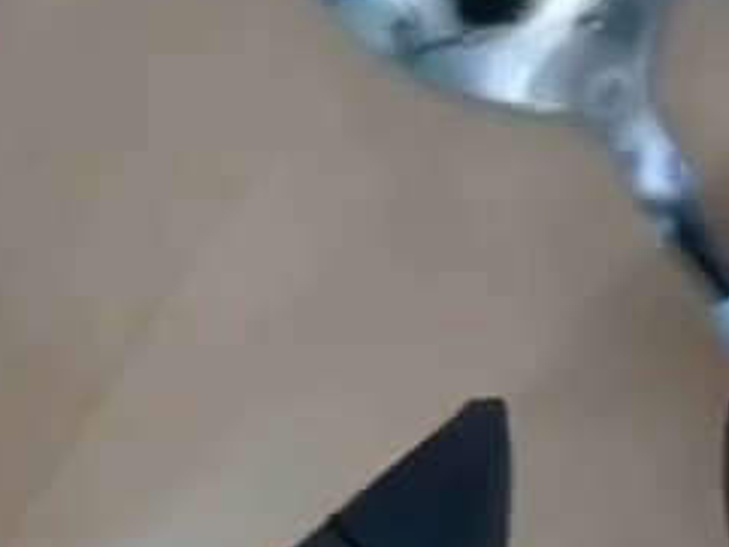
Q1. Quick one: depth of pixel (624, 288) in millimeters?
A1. 124 mm.

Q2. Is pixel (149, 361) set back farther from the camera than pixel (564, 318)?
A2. Yes.

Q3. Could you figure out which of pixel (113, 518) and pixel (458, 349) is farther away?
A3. Pixel (113, 518).

